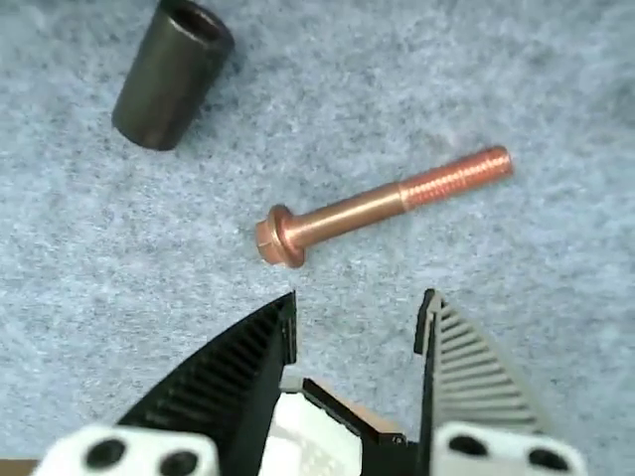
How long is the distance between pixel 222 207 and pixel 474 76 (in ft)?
0.273

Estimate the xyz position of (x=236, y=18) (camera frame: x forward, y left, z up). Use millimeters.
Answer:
(106, 19, 52)

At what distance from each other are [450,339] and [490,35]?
2.74 inches

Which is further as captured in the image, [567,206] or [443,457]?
[567,206]

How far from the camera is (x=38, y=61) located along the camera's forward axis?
0.119m

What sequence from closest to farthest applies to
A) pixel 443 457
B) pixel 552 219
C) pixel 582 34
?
pixel 443 457 < pixel 582 34 < pixel 552 219

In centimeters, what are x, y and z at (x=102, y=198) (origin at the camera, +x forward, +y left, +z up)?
(14.9, 7.1, 1.3)

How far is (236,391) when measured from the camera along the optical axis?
0.092m

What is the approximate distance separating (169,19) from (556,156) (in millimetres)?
102

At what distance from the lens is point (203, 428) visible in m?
0.081

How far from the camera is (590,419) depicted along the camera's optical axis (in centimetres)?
20.6

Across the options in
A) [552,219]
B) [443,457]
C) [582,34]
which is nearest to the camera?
[443,457]

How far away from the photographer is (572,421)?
0.686 ft

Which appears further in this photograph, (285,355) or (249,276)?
(249,276)

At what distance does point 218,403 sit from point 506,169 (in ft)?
0.303

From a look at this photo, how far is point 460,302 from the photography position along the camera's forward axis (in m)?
0.163

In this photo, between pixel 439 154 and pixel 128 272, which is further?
pixel 128 272

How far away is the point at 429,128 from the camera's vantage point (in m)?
0.119

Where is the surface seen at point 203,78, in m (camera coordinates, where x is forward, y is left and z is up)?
(0.109, 0.028, 0.039)

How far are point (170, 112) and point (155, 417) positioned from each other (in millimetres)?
72

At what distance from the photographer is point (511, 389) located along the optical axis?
0.090 metres

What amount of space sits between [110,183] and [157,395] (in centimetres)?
8.3

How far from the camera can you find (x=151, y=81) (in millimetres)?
108
